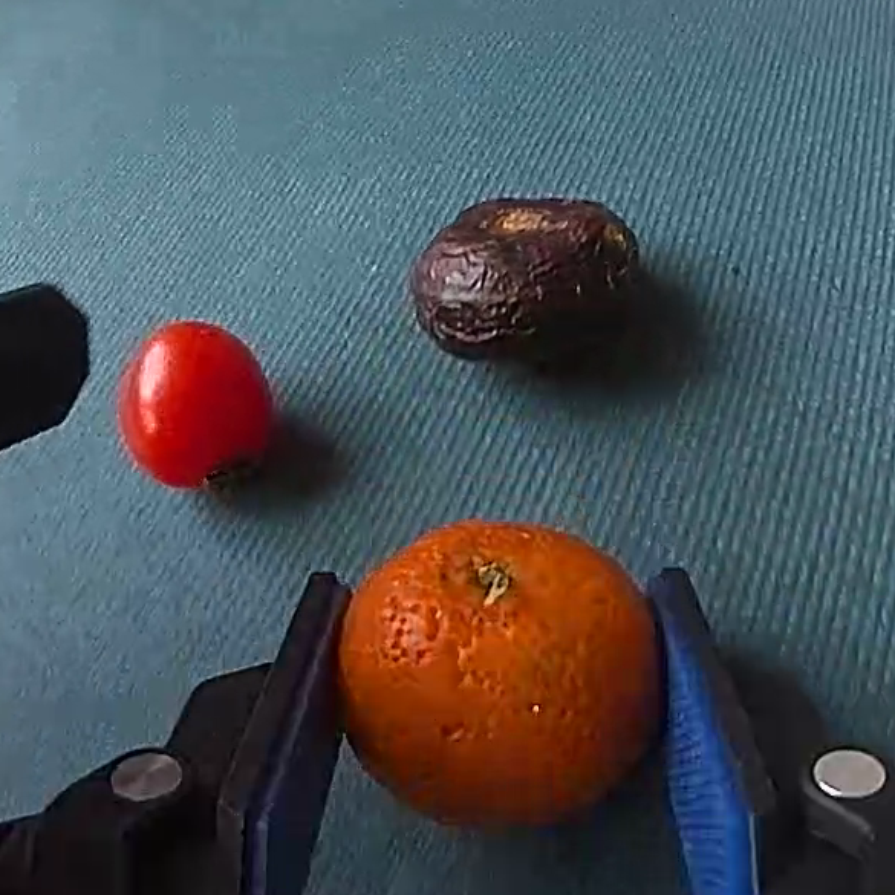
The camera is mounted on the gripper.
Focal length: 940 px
> Which half, top or bottom, does the small red tomato at pixel 196,406 occupy after the frame is given a three-quarter turn clockwise?
bottom
> Once the image is turned upside down by a half-turn rotation, is the dark avocado on the right or left of the small red tomato at pixel 196,406?
left
